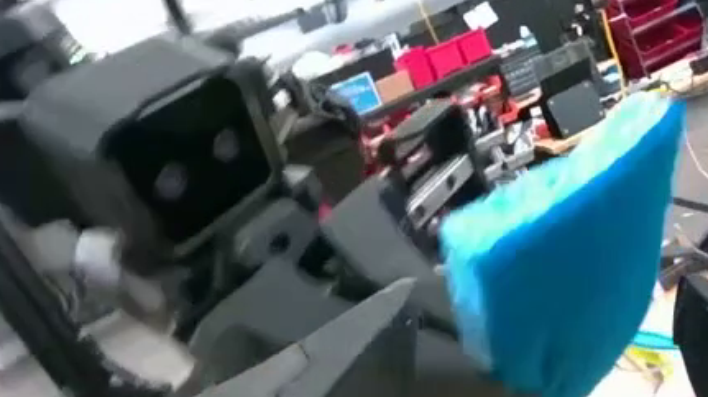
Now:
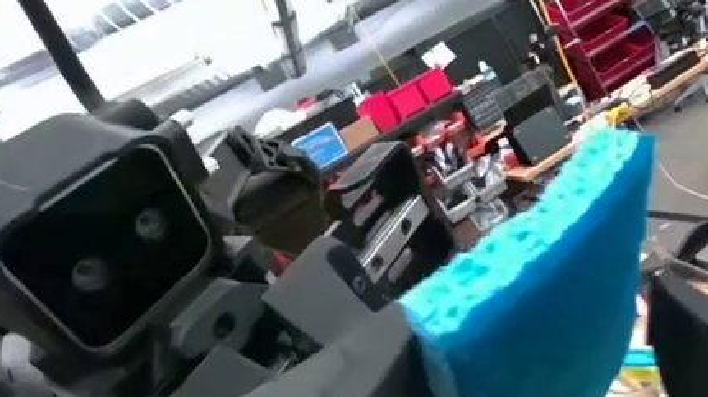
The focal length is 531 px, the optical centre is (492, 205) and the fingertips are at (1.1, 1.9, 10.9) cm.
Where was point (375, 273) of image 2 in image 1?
[418, 220]
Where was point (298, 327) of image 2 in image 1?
[344, 255]
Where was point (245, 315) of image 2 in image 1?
[299, 238]
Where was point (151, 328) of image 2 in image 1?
[216, 238]
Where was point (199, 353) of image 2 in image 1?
[255, 265]
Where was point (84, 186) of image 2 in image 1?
[177, 101]
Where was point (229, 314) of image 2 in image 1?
[284, 234]
